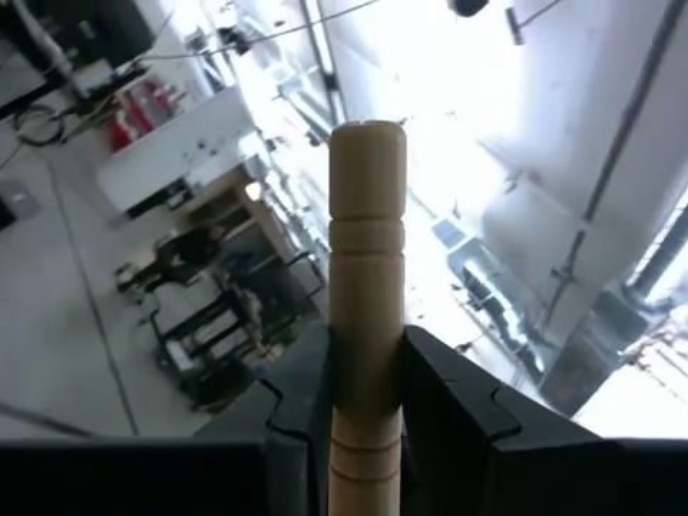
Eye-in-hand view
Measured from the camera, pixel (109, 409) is 2.93 m away.
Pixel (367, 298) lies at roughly 0.10 m from the camera.
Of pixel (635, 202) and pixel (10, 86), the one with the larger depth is pixel (10, 86).
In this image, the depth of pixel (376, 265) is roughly 0.09 m.
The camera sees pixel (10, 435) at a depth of 2.05 m.
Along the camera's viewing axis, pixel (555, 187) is 2.88 m out.
